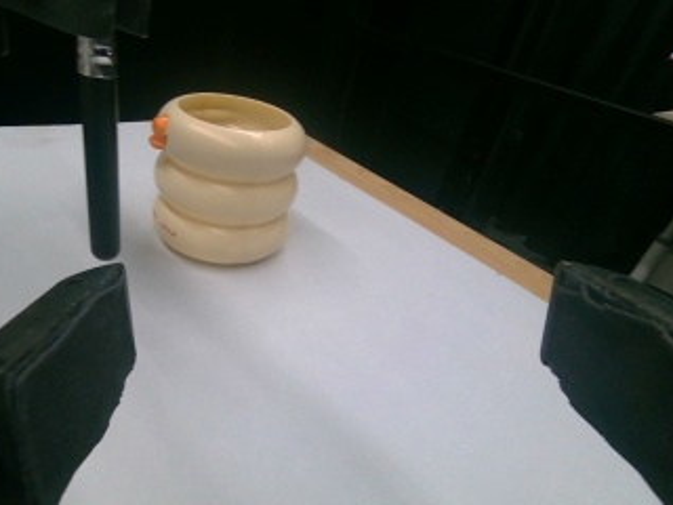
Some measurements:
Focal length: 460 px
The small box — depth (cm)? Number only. no small box visible
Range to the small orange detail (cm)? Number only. 27.8
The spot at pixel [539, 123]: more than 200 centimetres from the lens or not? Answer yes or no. no
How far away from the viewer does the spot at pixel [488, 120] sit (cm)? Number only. 144.8
